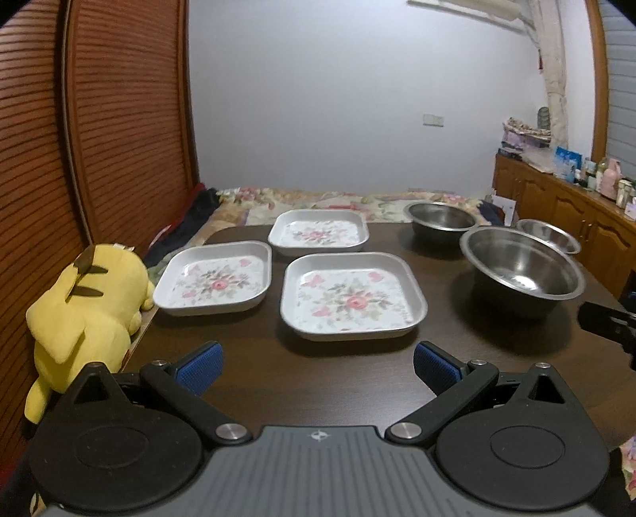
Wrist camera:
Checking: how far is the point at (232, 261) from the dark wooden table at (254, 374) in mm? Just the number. 210
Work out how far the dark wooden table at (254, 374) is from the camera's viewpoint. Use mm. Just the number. 246
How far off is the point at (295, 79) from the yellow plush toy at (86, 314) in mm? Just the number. 2001
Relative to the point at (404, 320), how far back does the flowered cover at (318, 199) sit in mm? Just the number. 1170
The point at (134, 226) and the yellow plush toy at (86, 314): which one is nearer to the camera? yellow plush toy at (86, 314)
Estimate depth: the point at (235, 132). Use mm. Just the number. 1995
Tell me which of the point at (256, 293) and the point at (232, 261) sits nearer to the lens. point at (256, 293)
